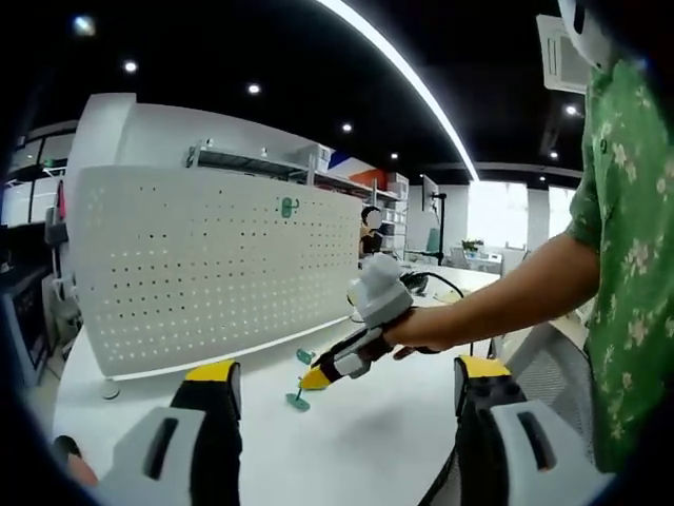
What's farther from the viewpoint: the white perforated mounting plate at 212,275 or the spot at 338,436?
The white perforated mounting plate at 212,275.
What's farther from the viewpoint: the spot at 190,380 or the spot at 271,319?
The spot at 271,319.
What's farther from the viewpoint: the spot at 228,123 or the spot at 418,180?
The spot at 418,180.
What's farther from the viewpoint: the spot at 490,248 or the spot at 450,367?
The spot at 490,248.
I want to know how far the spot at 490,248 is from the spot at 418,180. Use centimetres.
249.2 cm.
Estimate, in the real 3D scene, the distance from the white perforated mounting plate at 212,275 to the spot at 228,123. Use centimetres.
297.3 cm.
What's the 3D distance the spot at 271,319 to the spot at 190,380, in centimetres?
41.6 cm.
